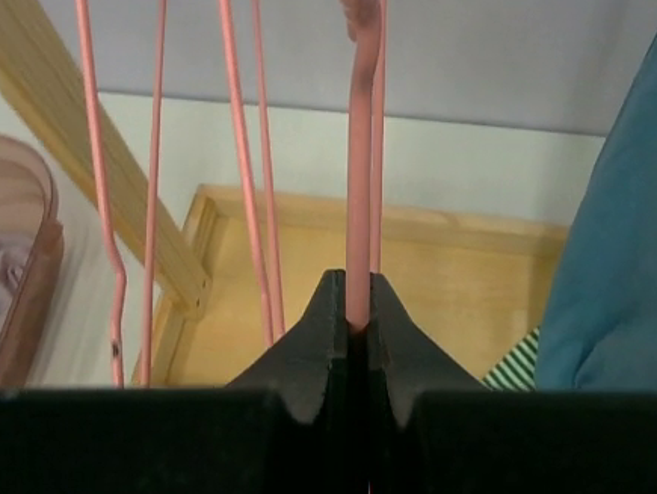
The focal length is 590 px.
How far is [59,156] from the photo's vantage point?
1.222ft

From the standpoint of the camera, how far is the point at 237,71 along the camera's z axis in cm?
70.5

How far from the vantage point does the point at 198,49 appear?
69.4 centimetres

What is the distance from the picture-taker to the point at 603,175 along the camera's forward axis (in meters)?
0.429

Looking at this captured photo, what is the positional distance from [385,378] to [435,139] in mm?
670

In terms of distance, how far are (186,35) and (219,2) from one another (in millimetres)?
95

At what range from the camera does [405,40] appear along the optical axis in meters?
0.623

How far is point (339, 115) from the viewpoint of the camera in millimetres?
751

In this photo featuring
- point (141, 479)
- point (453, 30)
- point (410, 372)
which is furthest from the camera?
point (453, 30)

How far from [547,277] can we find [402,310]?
0.558 meters

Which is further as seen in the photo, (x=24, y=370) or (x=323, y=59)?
(x=323, y=59)

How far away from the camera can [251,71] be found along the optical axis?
0.715 m

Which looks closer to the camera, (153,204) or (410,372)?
(410,372)

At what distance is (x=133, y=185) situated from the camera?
45.4cm

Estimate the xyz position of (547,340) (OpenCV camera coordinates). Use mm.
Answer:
(196, 84, 524)

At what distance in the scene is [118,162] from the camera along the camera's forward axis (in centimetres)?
42.7

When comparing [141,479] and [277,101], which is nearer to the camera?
[141,479]

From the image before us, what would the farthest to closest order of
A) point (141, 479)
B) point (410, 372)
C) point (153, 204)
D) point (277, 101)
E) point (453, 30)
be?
point (277, 101), point (453, 30), point (153, 204), point (410, 372), point (141, 479)

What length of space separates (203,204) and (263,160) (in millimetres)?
106

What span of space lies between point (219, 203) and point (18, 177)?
0.221 m

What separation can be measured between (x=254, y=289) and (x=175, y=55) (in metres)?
0.302

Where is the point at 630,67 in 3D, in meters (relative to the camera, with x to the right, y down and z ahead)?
(0.322, -0.191, 0.599)

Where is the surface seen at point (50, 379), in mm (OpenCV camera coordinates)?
(-285, 136, 633)
